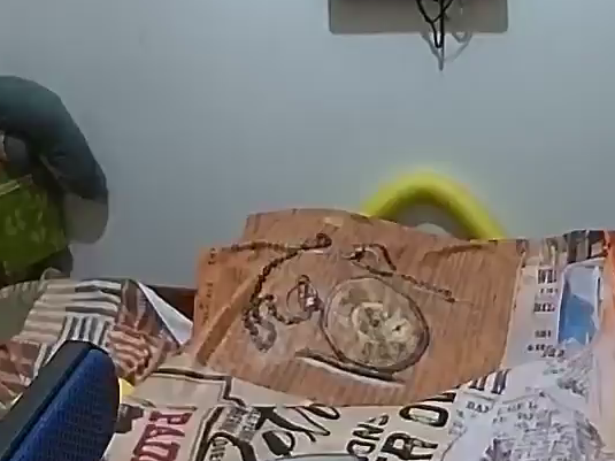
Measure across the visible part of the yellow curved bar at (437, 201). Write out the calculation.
Real size ≈ 27.2 cm
Edges: (380, 188), (491, 214)
Apparent size = √((491 - 380)² + (214 - 188)²) = 114 px
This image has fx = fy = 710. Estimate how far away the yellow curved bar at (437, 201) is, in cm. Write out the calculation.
Depth = focal length × real size / apparent size = 710 × 27.2 / 114 = 169.4 cm
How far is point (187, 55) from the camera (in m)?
1.74
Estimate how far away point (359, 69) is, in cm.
166.1
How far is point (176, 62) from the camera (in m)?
1.75
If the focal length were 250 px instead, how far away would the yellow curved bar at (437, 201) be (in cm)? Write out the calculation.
Depth = focal length × real size / apparent size = 250 × 27.2 / 114 = 59.6 cm
